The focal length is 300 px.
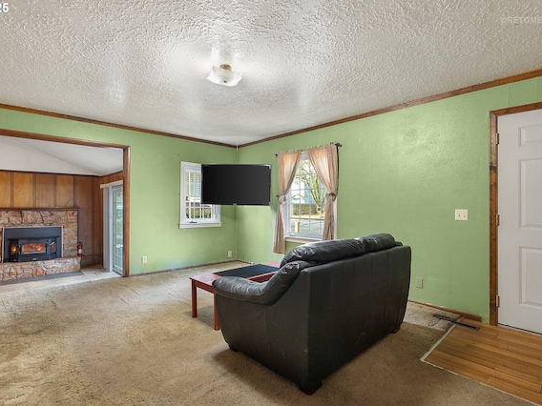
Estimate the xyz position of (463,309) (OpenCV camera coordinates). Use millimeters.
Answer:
(2062, 1141, 3203)

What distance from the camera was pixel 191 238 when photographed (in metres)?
5.53

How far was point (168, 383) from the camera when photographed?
200 centimetres

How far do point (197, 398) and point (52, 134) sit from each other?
4.04 meters

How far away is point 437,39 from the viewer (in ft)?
7.50

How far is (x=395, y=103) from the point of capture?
367 centimetres

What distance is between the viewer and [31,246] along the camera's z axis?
5864mm

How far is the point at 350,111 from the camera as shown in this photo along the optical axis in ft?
13.1

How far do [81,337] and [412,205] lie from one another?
3.74 meters

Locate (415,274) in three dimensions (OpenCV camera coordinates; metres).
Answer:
(1.74, 0.87, 3.60)

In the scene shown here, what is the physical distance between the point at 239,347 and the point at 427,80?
10.1 ft

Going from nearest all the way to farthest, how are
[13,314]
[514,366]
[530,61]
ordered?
[514,366] → [530,61] → [13,314]

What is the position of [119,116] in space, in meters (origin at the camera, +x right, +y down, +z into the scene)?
(-2.17, -1.24, 4.29)

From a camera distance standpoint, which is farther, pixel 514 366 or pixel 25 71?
pixel 25 71

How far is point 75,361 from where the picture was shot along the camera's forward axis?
228 cm

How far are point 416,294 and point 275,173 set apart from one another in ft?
9.72

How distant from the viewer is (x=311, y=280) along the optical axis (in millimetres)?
1726

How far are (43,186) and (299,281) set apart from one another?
6458 mm

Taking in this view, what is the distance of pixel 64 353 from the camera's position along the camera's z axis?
241 cm

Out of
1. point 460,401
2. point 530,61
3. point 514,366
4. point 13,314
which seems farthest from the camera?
point 13,314

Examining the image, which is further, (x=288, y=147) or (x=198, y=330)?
(x=288, y=147)

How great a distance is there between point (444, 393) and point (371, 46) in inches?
99.5

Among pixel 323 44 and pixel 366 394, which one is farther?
pixel 323 44
